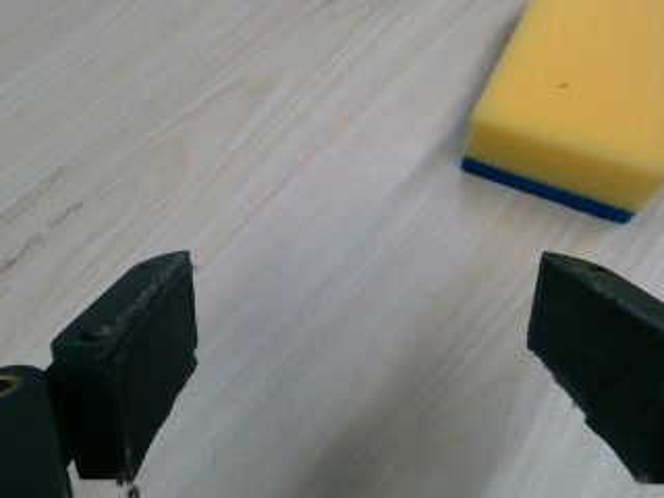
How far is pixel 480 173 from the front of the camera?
0.633 ft

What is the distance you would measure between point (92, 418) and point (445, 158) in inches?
6.89

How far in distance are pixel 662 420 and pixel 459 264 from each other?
11.5 cm

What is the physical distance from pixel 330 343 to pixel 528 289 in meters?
0.078

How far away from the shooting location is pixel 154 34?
265 millimetres

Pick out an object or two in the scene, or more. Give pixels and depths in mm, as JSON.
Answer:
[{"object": "sponge", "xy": [588, 94], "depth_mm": 167}]

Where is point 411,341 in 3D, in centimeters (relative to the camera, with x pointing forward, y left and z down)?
(16.9, -3.0, 3.4)

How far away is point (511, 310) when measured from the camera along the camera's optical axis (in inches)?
6.68

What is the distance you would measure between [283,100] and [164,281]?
16.9 centimetres

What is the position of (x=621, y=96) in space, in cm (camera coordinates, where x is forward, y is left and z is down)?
(16.5, -10.6, -5.6)

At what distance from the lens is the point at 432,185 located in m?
0.197

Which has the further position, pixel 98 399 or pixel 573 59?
pixel 573 59

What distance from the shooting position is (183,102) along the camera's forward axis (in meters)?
0.237

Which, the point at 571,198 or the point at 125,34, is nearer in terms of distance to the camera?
the point at 571,198

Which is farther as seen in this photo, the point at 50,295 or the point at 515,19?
the point at 515,19

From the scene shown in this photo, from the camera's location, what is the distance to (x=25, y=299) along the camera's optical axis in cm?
19.5

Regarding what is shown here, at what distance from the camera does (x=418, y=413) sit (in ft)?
0.517

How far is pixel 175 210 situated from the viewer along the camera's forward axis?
207mm
